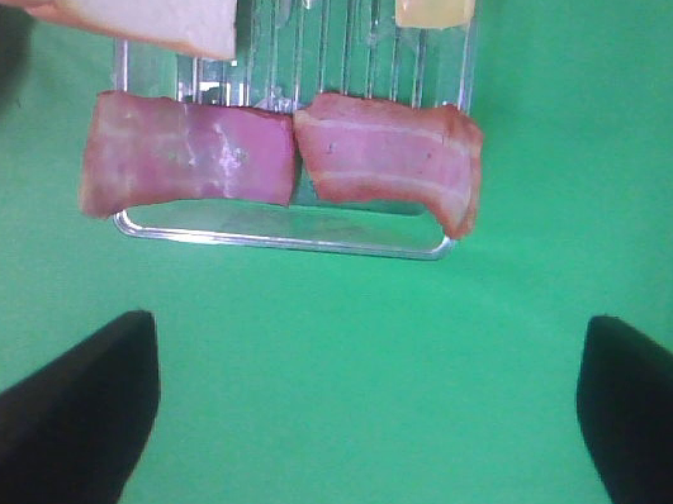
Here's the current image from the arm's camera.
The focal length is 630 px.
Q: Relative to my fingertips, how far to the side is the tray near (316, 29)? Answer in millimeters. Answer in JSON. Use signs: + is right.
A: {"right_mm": -21}
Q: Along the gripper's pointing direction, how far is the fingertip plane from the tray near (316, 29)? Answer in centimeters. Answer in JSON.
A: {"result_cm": 18.8}
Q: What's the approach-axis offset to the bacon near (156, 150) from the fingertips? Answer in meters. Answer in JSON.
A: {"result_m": 0.146}
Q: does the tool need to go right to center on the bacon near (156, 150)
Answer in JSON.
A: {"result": false}
